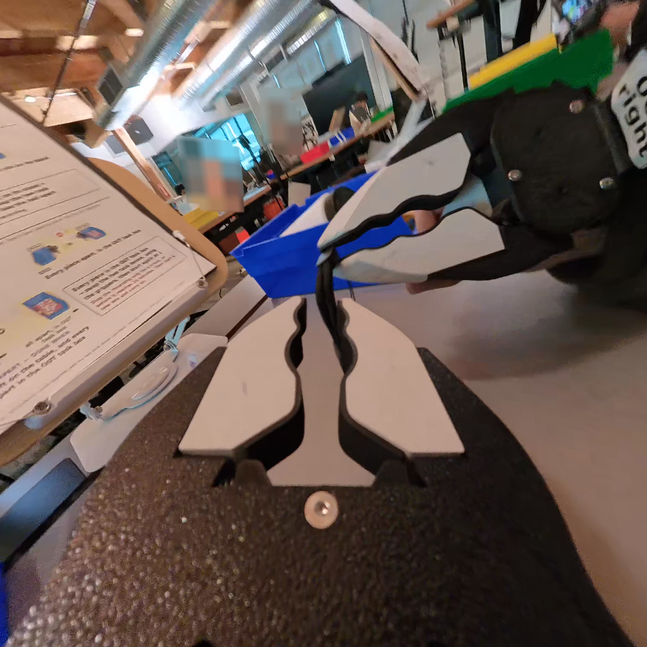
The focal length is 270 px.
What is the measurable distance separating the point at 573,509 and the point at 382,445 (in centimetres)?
13.5

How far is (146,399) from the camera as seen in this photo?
377 mm

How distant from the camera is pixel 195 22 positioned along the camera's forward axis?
3.334 m

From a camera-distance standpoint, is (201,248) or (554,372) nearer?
(554,372)

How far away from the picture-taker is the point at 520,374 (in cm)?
19.0

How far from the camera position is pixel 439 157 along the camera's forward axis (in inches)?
5.60

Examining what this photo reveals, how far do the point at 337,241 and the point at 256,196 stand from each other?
7.156 feet

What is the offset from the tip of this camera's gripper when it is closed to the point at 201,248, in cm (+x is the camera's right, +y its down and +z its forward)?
(-17.4, -9.7, 24.6)

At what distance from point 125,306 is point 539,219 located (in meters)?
0.368

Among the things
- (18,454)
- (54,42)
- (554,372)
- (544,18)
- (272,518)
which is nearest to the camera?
(272,518)

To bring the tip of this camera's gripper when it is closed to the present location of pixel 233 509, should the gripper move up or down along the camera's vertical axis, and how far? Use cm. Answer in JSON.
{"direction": "down", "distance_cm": 4.4}

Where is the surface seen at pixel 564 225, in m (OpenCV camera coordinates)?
(0.119, -0.048, 0.134)

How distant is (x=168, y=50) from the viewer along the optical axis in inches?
142.87

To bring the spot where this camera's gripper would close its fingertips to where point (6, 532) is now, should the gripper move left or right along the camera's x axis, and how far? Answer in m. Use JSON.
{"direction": "left", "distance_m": 0.339}

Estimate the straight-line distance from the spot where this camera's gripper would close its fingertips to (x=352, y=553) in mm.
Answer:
110

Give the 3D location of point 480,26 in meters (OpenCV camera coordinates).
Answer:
(2.106, -3.980, 3.637)

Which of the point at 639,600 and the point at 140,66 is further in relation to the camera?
the point at 140,66

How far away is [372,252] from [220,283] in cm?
29.5

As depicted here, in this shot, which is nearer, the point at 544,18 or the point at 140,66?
the point at 544,18

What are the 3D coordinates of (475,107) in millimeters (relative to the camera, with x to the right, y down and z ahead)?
(79, -111, 140)

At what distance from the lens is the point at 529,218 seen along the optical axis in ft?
0.445

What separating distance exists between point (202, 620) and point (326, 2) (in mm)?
1328

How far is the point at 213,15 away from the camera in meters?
4.456

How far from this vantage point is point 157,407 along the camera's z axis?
7.2cm

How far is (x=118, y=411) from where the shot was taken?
0.386 m

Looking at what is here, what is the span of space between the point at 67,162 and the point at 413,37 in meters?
2.610

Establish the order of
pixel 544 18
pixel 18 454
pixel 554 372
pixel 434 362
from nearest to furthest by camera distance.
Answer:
pixel 434 362 → pixel 554 372 → pixel 18 454 → pixel 544 18
